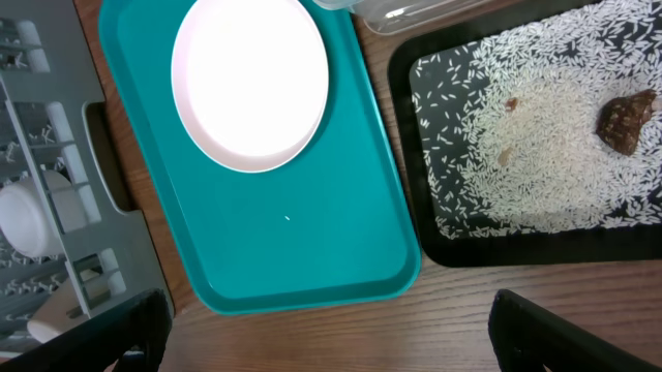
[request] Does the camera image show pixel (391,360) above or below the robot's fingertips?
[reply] below
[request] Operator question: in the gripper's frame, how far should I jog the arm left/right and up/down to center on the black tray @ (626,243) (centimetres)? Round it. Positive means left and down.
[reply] -23, 7
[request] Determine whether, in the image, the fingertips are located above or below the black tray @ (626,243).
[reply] below
